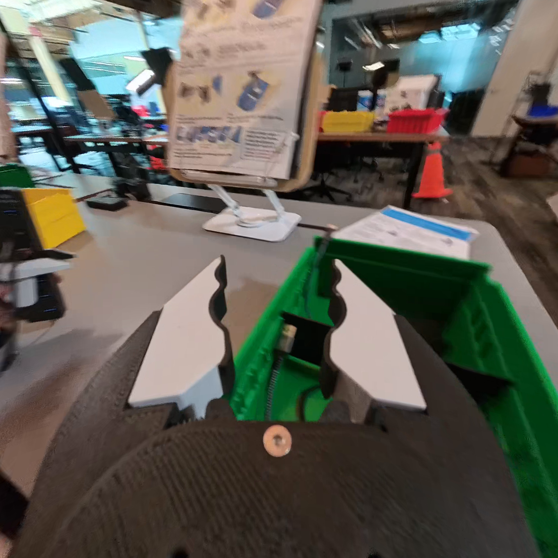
the point at column 544, row 62 vs the point at column 211, row 175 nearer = point at column 211, row 175
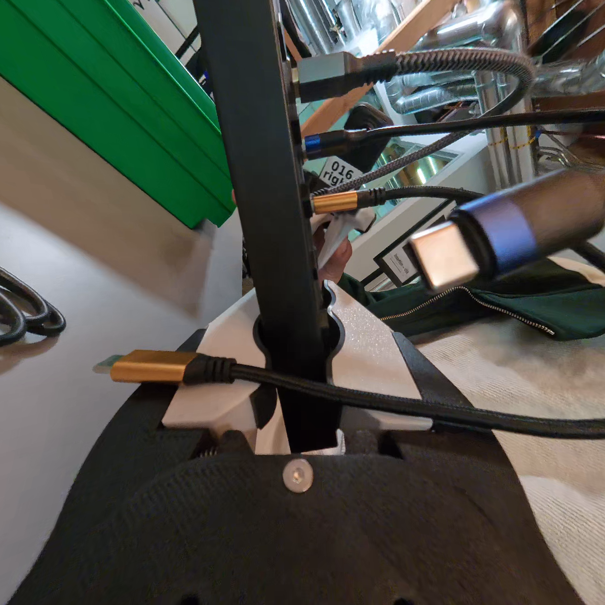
the point at column 445, row 316 vs the point at column 227, row 66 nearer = point at column 227, row 66
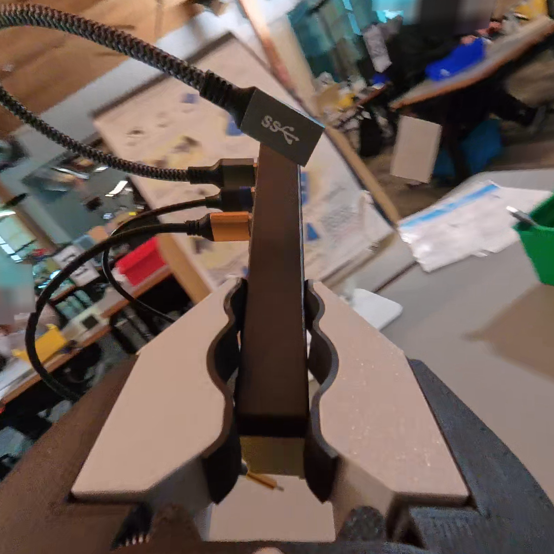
the point at column 44, row 349 vs the point at column 541, row 207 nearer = point at column 541, row 207
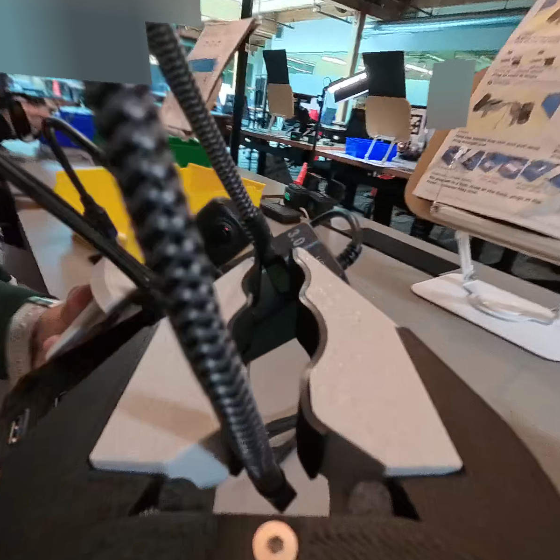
the point at column 61, row 462 vs the point at column 272, row 76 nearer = point at column 61, row 462
